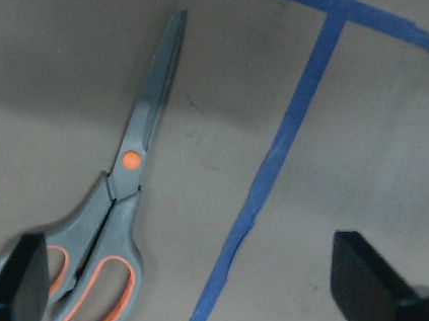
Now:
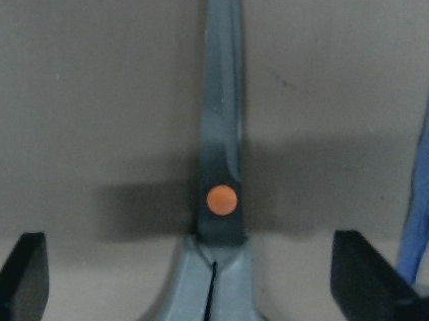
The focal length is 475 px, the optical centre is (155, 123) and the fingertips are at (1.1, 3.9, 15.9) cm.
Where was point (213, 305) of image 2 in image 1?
[105, 224]
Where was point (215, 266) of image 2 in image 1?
[114, 200]
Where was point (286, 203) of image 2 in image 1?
[170, 177]
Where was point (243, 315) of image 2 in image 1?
[121, 236]
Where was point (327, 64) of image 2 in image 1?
[219, 101]
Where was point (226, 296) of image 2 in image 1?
[115, 221]
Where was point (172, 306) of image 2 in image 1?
[80, 216]
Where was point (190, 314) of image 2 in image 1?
[89, 225]
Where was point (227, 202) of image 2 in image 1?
[135, 164]
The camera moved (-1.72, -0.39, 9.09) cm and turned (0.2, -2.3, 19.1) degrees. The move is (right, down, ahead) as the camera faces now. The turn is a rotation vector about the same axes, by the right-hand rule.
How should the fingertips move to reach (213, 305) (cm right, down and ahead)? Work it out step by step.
Match in image 1: (105, 224)
Lens distortion: small
With the camera's turn undone = (105, 224) rotated by (-0.2, 2.3, -19.1) degrees = (160, 233)
Disparity in y = 233 - 305 = -72 px
Pixels from centre = 233 - 123 = 110 px
Depth = (focal length * move down - pixels from centre * move ahead) / disparity = (475 * (-0.39) - 110 * 9.09) / (-72) = (-185.25 - 999.9) / (-72) = -1185.15 / (-72) = 16.5 cm
Right of the camera = (x - centre x) * depth / focal length = (213 - 155) * 16.5 / 475 = 2.0 cm
Down from the camera = (y - centre y) * depth / focal length = (305 - 123) * 16.5 / 475 = 6.3 cm
Offset = (right, down, depth) - fingertips = (2.0, 6.3, 16.5) - (1.1, 3.9, 15.9) = (0.9, 2.4, 0.6) cm
Between the fingers? no
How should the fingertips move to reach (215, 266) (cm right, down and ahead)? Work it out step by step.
Match in image 1: (114, 200)
Lens distortion: small
With the camera's turn undone = (114, 200) rotated by (-0.2, 2.3, -19.1) degrees = (160, 208)
Disparity in y = 208 - 266 = -58 px
Pixels from centre = 208 - 123 = 85 px
Depth = (focal length * move down - pixels from centre * move ahead) / disparity = (475 * (-0.39) - 85 * 9.09) / (-58) = (-185.25 - 772.65) / (-58) = -957.9 / (-58) = 16.5 cm
Right of the camera = (x - centre x) * depth / focal length = (215 - 155) * 16.5 / 475 = 2.1 cm
Down from the camera = (y - centre y) * depth / focal length = (266 - 123) * 16.5 / 475 = 5.0 cm
Offset = (right, down, depth) - fingertips = (2.1, 5.0, 16.5) - (1.1, 3.9, 15.9) = (1.0, 1.1, 0.6) cm
Between the fingers? maybe
